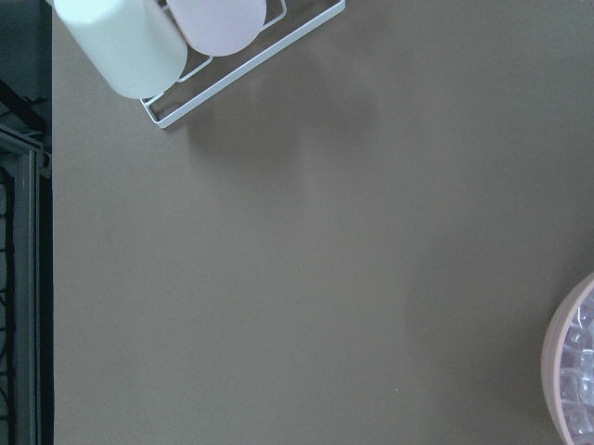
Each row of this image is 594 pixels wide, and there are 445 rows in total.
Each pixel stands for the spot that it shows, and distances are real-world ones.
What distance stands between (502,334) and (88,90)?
48.2cm

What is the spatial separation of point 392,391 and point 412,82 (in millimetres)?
292

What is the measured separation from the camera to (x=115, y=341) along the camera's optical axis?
42.4 centimetres

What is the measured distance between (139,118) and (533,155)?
1.285 feet

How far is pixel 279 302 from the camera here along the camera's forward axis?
0.41 meters

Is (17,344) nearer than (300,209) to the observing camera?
No

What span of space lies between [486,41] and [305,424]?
402mm

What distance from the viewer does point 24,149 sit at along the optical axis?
4.039ft

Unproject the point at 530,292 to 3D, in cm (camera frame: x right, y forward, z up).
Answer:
(20.6, 38.2, -6.0)

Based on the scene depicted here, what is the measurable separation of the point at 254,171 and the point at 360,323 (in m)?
0.18

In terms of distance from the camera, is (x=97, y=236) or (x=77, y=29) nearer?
(x=77, y=29)

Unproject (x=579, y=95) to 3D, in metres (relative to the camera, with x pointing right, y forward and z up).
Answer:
(0.263, 0.401, 0.121)

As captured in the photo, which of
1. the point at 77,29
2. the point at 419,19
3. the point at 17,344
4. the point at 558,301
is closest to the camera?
the point at 77,29

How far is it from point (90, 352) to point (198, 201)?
18.3cm

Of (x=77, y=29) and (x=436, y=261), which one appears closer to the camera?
(x=77, y=29)

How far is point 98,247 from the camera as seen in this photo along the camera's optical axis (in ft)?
1.44

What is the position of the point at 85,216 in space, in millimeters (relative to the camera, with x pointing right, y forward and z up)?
(-219, 446, 9)

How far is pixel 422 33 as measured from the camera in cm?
42.9

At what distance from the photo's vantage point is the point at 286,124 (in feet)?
1.43

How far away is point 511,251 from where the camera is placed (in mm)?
389

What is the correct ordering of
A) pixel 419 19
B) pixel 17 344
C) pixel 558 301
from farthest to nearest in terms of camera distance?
pixel 17 344, pixel 419 19, pixel 558 301

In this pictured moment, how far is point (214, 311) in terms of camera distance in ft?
1.37

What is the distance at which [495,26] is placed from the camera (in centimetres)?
42.1
